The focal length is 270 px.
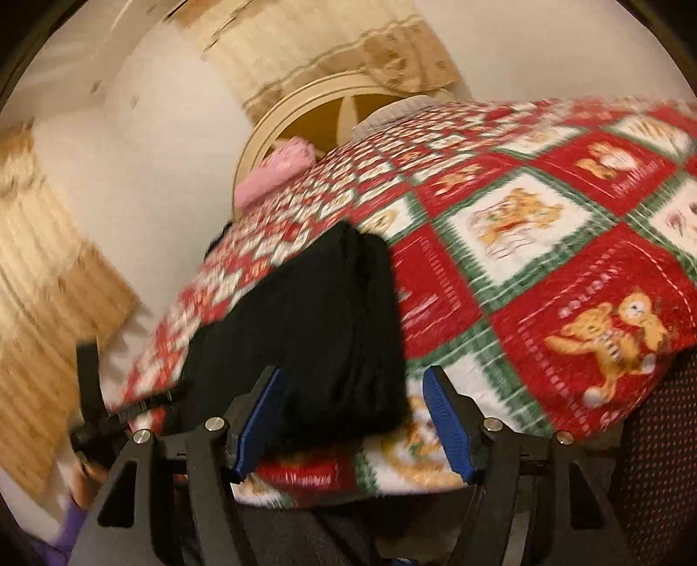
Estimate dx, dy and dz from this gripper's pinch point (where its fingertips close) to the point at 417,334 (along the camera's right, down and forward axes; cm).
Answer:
(3.3, -1.8, 0.6)

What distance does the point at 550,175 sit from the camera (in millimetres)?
126

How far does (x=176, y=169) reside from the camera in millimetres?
1745

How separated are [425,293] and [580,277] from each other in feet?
0.28

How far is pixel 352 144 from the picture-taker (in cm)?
137.8

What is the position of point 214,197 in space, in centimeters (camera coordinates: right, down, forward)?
(-114.3, -83.7, 191.7)

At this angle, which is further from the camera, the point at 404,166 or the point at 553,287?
the point at 404,166

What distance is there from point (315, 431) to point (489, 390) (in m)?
0.08

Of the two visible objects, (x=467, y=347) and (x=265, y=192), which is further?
(x=265, y=192)

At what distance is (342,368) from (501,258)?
3.87 inches

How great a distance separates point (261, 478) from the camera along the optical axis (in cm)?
14.6

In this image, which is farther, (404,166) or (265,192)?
(265,192)

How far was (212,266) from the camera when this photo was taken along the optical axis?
2.749 feet

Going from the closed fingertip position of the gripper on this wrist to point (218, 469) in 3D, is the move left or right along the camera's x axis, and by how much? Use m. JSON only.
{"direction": "left", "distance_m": 0.036}

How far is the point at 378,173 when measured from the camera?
1.699 feet

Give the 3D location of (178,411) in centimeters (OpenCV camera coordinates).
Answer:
(-18.7, 12.2, 22.5)

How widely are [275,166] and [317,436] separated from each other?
1.63 metres

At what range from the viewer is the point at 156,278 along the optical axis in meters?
1.63

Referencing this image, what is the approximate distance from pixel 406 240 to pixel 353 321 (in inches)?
3.32

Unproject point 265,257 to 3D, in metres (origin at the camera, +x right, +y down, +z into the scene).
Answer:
(-0.170, -0.079, 0.507)

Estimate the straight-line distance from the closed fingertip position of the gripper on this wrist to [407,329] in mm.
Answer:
37

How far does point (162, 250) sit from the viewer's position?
68.77 inches

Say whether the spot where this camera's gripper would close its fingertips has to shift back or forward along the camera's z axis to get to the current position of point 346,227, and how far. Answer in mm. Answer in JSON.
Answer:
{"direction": "forward", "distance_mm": 39}

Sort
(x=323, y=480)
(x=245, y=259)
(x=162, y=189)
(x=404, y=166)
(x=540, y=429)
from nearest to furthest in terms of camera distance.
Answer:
(x=540, y=429), (x=323, y=480), (x=404, y=166), (x=245, y=259), (x=162, y=189)

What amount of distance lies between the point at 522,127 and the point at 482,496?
0.52 m

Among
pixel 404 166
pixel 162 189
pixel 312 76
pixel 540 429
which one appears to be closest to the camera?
pixel 540 429

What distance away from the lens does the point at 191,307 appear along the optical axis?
609 mm
